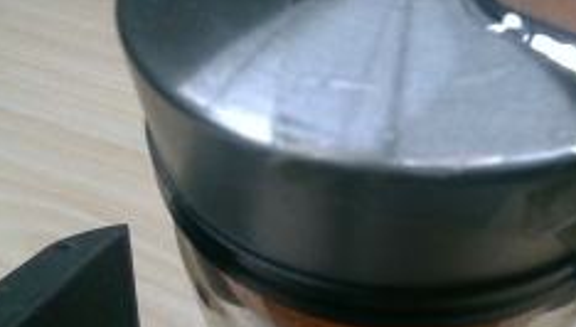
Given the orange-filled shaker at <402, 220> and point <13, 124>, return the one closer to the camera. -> The orange-filled shaker at <402, 220>.
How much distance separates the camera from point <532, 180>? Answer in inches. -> 1.7 in from the camera.
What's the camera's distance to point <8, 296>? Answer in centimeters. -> I'd estimate 6.7 cm.
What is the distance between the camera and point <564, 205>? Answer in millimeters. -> Approximately 46 mm.
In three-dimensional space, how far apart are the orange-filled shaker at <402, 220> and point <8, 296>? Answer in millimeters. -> 50 mm or so.
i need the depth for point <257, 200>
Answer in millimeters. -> The camera is 51 mm from point <257, 200>.
